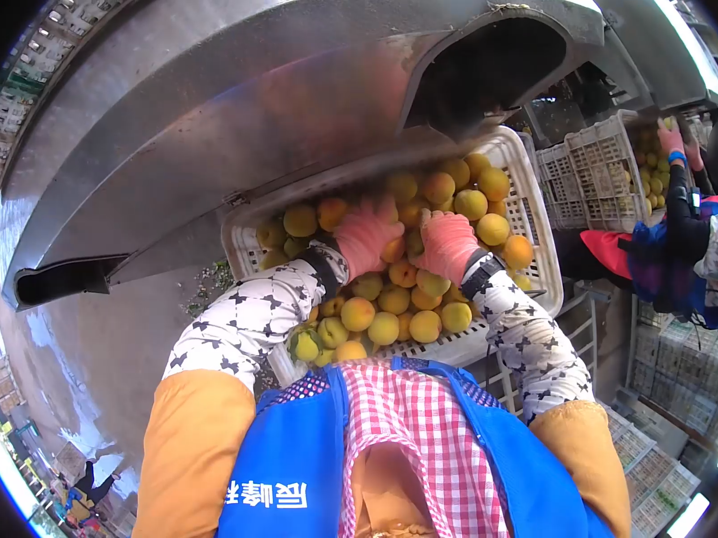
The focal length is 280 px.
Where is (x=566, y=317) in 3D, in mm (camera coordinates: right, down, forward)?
(1247, 289, 1303)

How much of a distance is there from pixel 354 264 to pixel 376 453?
0.875 feet

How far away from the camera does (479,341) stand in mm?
441

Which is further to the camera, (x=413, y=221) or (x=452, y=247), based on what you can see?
(x=413, y=221)

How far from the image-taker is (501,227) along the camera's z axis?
45.6cm

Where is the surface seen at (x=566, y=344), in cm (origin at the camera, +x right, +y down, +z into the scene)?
(26.3, 9.7, 26.9)

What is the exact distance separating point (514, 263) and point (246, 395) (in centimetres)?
48.7

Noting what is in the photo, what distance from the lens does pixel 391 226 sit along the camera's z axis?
438mm

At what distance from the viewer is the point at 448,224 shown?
1.321ft

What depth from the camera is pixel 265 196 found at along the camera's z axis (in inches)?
15.23

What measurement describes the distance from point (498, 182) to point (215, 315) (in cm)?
48.1

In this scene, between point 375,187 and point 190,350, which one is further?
point 375,187

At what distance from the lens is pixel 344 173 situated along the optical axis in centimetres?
39.7

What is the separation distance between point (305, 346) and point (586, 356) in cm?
190.9

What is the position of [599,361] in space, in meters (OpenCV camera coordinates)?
(1.765, 0.677, 1.360)

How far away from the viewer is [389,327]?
48.5 cm

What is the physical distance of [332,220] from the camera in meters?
0.440

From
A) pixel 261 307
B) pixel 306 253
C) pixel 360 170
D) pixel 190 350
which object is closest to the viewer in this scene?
pixel 190 350

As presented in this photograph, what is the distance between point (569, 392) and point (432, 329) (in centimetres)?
28.6

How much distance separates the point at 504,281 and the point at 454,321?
0.166 meters

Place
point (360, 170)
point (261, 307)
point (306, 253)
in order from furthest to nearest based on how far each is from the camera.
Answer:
point (360, 170), point (306, 253), point (261, 307)

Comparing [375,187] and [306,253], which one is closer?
[306,253]

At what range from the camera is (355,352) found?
0.480 m
